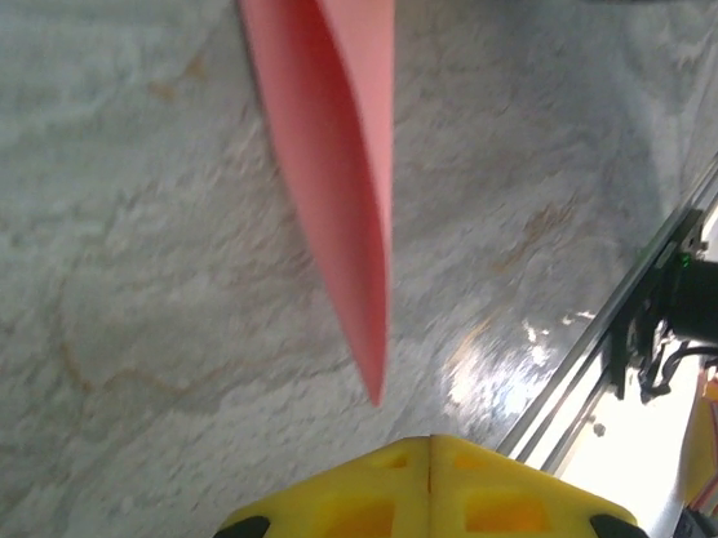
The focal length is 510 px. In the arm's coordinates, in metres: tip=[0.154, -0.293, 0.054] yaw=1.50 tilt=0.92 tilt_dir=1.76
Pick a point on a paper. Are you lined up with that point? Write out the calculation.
Paper: at (317, 18)
Where the gripper would land if lowered vertically: (280, 395)
Offset right in the image: about 0.011 m
Offset up in the image: about 0.083 m
Image right, in the arm's axes = (cos(yaw), sin(yaw)) = (cos(1.50), sin(1.50)) = (0.071, 0.997)
Image up, in the arm's axes = (-sin(yaw), cos(yaw)) = (-0.997, 0.071)
Move = offset right * image right + offset up * image up = 0.011 * (0.071, 0.997) + 0.083 * (-0.997, 0.071) = (-0.082, 0.017) m
Goal = tip + move = (0.154, -0.293) + (-0.082, 0.017) = (0.072, -0.276) m
Length of the move = sqrt((-0.082)^2 + 0.017^2) = 0.084 m
Lined up (within 0.02 m)? 0.084 >= 0.02, so no
